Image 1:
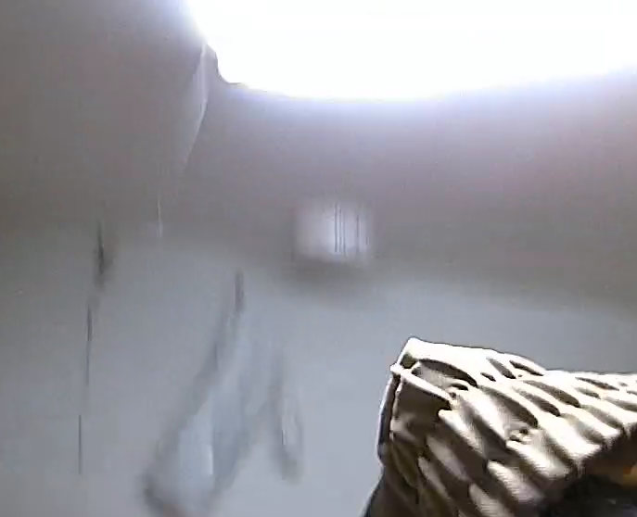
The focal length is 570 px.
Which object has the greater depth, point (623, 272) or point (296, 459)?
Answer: Point (623, 272)
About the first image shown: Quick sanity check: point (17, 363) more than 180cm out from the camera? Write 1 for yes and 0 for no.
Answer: 0
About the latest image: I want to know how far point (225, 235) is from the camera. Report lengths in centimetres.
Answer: 90.2cm
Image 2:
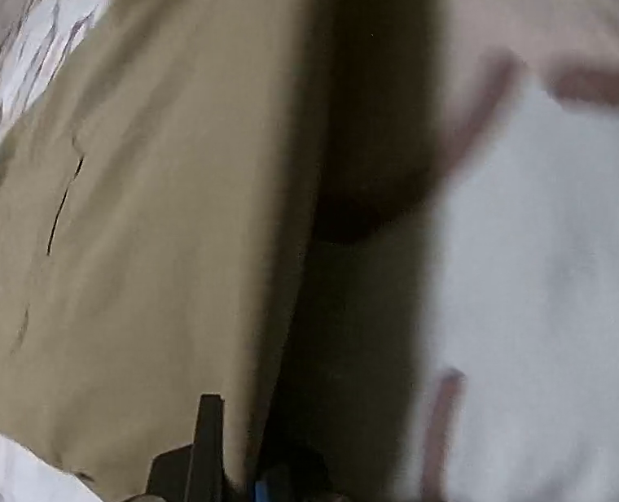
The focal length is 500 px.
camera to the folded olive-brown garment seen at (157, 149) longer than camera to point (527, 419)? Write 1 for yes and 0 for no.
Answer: 1
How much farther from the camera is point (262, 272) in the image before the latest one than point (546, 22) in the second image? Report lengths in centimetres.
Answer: 78.6cm
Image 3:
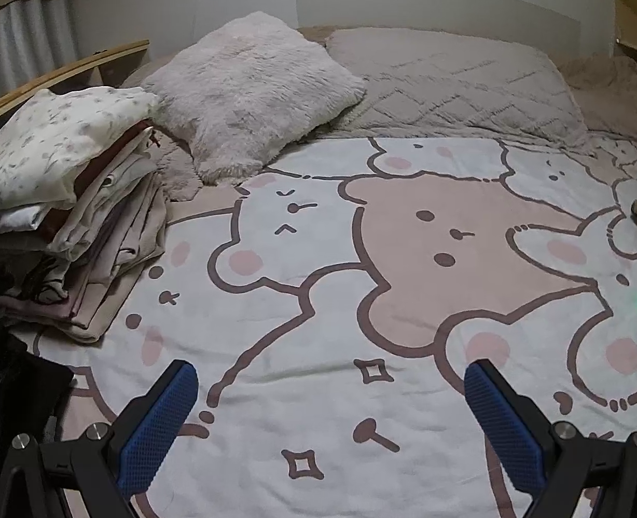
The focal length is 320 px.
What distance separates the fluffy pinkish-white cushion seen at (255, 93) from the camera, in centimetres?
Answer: 50.5cm
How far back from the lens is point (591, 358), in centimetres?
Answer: 20.8cm
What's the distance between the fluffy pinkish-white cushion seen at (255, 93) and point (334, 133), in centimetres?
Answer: 19.1cm
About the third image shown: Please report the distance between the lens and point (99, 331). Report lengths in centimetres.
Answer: 29.0cm
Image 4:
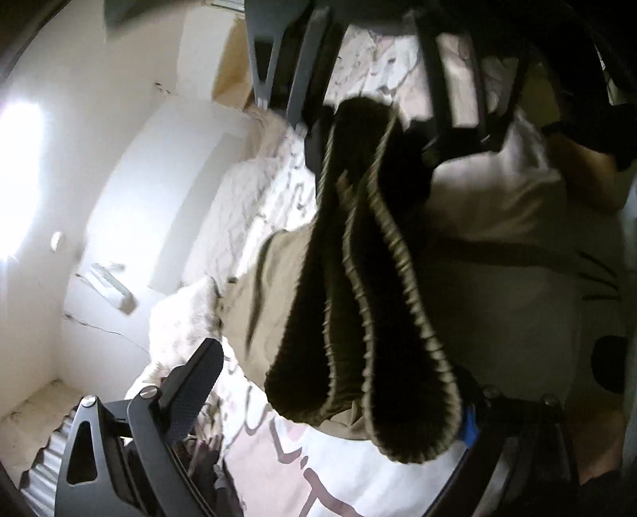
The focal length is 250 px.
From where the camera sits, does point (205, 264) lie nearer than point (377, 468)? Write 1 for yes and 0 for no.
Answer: 0
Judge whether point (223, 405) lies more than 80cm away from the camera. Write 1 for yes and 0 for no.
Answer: 0
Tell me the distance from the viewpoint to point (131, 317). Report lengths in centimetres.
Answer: 107.4cm
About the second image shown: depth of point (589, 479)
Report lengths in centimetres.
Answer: 7.5cm
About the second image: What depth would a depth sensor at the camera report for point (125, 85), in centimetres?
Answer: 20.9cm
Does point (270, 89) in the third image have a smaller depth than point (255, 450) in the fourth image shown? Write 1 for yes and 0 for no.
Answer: 0
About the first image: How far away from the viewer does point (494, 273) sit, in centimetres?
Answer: 92.8cm
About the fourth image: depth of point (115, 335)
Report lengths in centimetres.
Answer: 100.7cm
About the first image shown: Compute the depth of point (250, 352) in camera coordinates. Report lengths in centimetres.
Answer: 83.5cm
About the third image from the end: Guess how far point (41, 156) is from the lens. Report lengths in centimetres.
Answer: 26.0cm
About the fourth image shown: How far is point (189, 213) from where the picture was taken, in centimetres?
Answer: 129.5cm
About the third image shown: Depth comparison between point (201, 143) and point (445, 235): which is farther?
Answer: Point (201, 143)
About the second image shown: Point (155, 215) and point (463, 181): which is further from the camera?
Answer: Point (155, 215)
